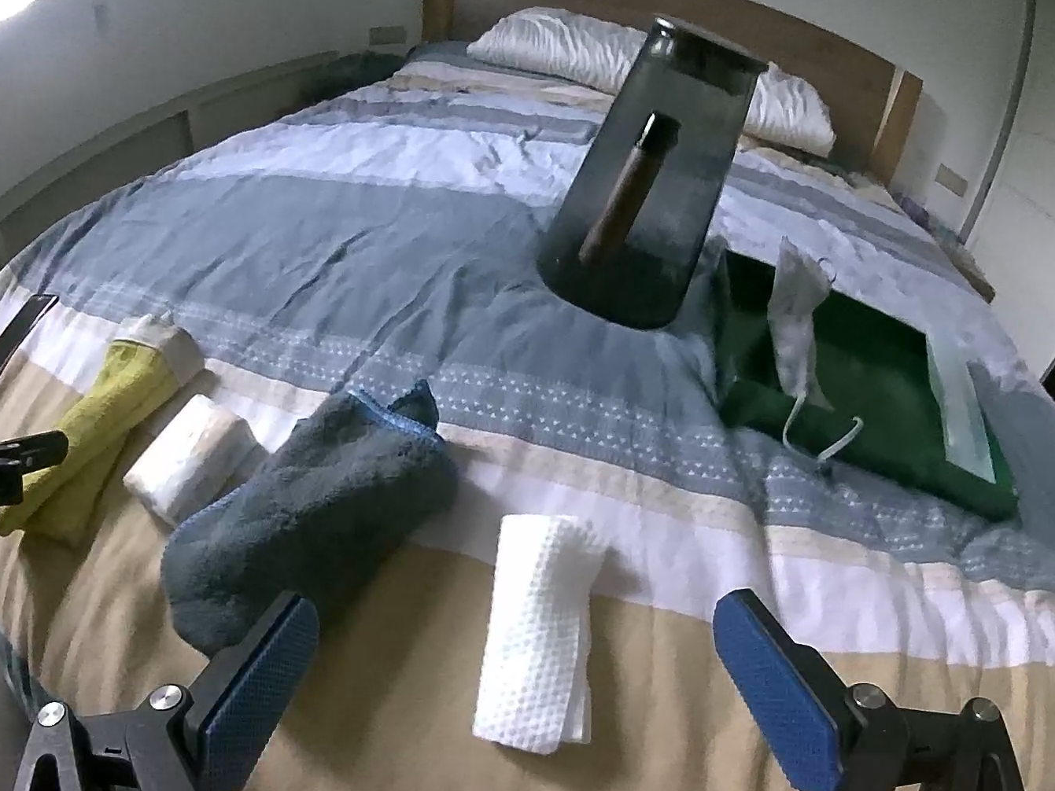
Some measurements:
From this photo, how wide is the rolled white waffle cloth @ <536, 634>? 0.044 m
